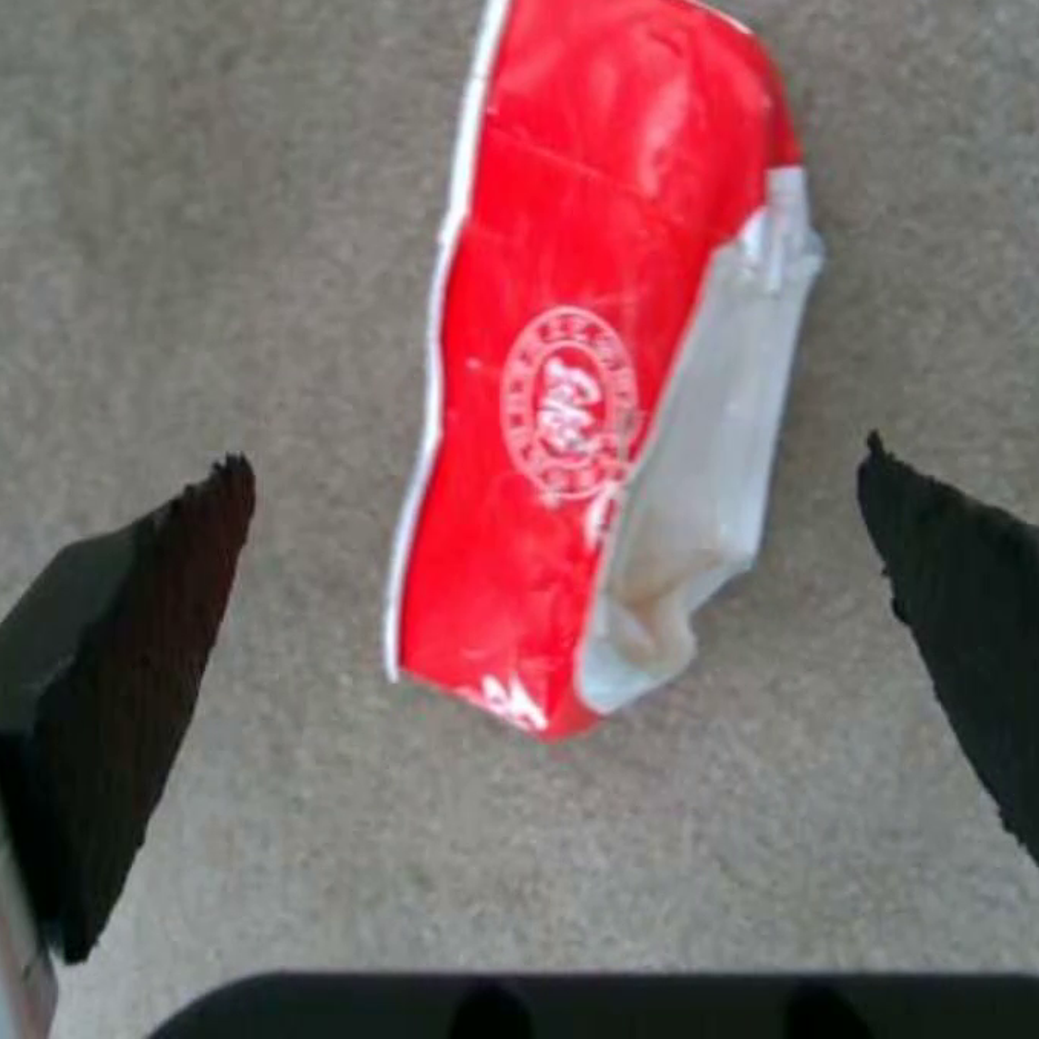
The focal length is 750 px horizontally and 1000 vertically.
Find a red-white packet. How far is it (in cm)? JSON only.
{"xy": [630, 252], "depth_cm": 18.4}
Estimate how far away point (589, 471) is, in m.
0.197
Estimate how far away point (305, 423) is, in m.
0.249
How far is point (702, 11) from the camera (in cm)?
17.0
